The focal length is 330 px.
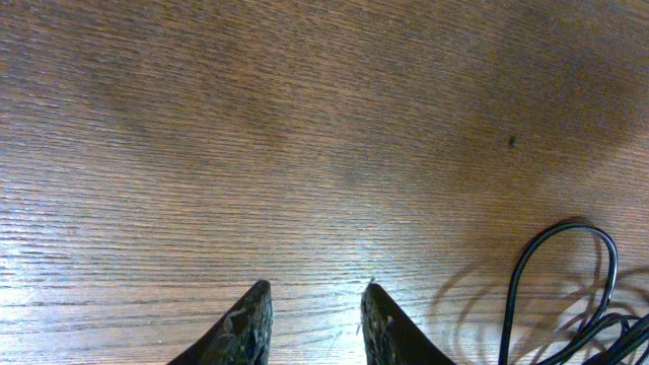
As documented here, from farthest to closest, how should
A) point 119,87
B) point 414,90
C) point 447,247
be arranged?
point 447,247, point 414,90, point 119,87

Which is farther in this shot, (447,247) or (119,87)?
(447,247)

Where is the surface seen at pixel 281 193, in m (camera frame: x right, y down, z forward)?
(-0.017, 0.004, 0.128)

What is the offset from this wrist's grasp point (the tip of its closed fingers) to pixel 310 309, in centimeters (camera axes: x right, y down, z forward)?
(-0.6, 2.3, 5.2)

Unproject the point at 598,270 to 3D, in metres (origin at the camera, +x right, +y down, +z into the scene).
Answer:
(0.156, 0.050, 0.186)

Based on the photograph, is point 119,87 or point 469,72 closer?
point 119,87

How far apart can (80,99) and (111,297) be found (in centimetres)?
7.3

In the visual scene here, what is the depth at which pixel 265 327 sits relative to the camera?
0.08m

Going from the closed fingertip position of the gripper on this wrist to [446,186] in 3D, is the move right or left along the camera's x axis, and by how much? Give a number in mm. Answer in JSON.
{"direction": "right", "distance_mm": 54}

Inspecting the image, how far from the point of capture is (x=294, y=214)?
0.432ft

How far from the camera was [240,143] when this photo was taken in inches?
4.65

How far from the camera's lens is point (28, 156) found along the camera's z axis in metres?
0.10

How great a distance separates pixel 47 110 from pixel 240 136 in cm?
5.9

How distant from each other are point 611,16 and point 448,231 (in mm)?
114

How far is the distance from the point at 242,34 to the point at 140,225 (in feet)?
0.25

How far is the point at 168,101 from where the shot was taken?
10.9 cm

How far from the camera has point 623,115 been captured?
15.6 cm

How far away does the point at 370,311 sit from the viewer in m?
0.09

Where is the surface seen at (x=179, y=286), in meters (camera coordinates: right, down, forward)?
(-0.058, 0.041, 0.130)

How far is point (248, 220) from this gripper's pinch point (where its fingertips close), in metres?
0.05

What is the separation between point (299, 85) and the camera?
11.7 cm

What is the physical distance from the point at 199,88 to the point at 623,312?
272 mm

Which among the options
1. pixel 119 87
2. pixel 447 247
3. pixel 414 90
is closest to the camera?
pixel 119 87

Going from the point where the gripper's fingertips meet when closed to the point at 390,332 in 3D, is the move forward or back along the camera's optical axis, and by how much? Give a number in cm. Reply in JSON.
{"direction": "back", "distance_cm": 2.9}

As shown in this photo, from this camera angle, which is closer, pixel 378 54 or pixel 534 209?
pixel 378 54

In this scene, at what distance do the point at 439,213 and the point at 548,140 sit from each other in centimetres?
6.1

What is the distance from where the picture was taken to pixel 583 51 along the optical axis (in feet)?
0.46
